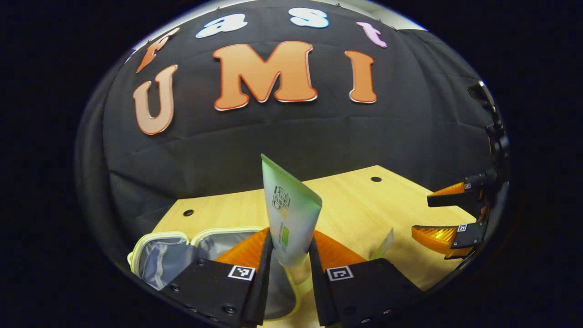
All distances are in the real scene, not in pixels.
**Please determine how far apart the spot at (178, 228) and the spot at (328, 239) are. Use a full sentence.**
The spot at (178, 228) and the spot at (328, 239) sit about 59.1 centimeters from each other.

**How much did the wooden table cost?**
Can't tell from the photo.

**Range to the white-and-green tube at (288, 205)? Use a full sentence.**
The distance from the camera to the white-and-green tube at (288, 205) is 8.8 centimeters.

**Can you measure the white-and-green tube at (288, 205) to the spot at (347, 176)? Reply in plain English.**
Straight-line distance, the white-and-green tube at (288, 205) to the spot at (347, 176): 65.9 centimeters.

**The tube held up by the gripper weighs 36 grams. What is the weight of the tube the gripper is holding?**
36 grams

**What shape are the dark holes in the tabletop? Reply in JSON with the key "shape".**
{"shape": "round"}

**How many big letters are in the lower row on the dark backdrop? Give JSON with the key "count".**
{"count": 3}

**If I drew a straight line from the spot at (267, 132) to the spot at (301, 88), how long would it be? Use a full sentence.**
The straight-line distance between the spot at (267, 132) and the spot at (301, 88) is 23.3 centimeters.

